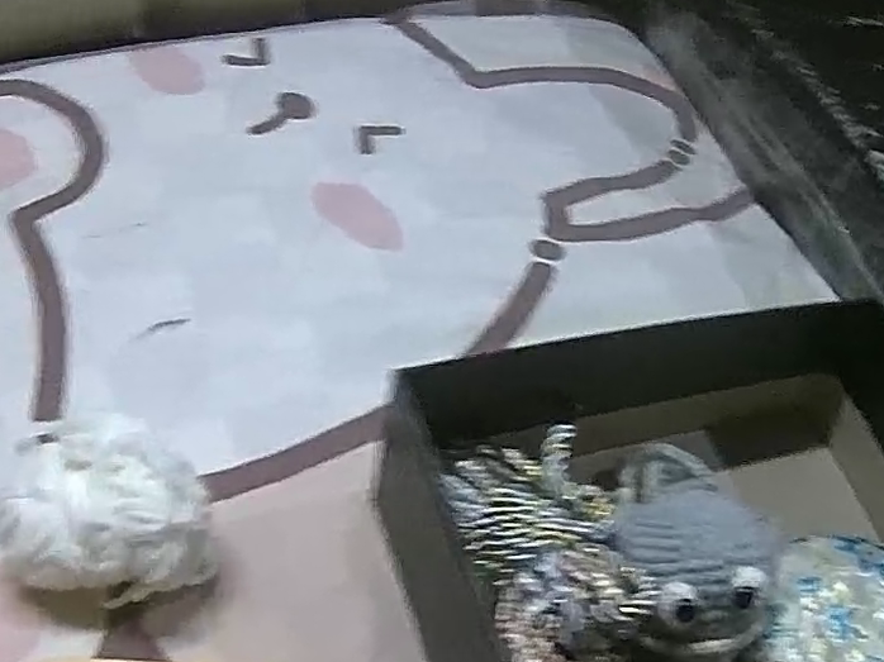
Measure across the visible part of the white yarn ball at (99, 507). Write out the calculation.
True size: about 6.0 cm
Endpoints: (84, 421), (117, 608)
Size in the image = sqrt((117 - 84)^2 + (608 - 421)^2) = 190 px
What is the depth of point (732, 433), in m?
0.354
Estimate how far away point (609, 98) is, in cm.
45.3
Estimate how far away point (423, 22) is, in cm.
46.3
